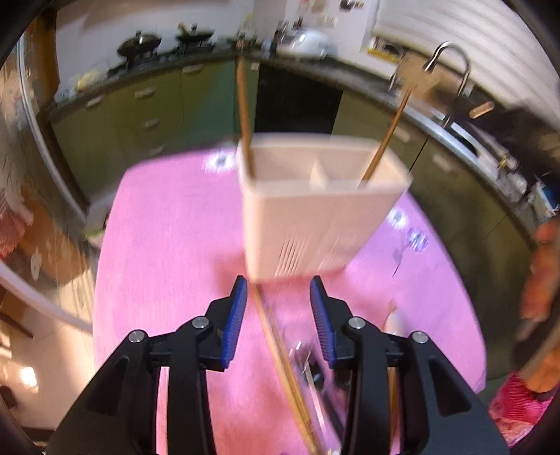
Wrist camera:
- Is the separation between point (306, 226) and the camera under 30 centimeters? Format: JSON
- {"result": true}
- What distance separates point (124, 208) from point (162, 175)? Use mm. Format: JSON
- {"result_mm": 99}
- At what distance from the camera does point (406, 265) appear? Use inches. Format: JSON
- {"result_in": 11.7}
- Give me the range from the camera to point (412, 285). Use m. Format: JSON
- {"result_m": 0.275}
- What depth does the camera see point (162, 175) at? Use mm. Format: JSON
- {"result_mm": 355}
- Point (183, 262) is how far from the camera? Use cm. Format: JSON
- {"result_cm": 26.0}
